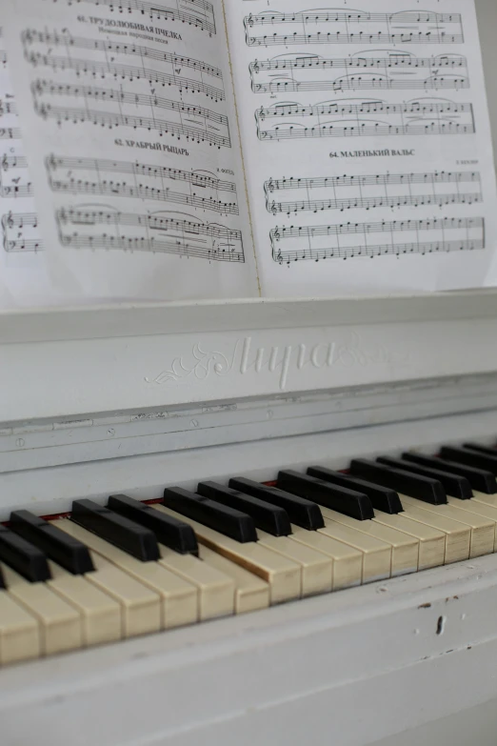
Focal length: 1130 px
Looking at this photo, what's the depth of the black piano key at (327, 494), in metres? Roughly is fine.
Looks like 0.80m.
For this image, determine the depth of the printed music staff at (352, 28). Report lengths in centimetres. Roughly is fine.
83cm or so.
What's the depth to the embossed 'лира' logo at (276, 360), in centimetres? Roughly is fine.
The embossed 'лира' logo at (276, 360) sits about 83cm away.
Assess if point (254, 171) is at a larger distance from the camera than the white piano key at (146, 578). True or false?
true
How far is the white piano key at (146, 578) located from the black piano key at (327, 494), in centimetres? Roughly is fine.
The distance is about 18cm.
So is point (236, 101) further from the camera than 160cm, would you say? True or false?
false
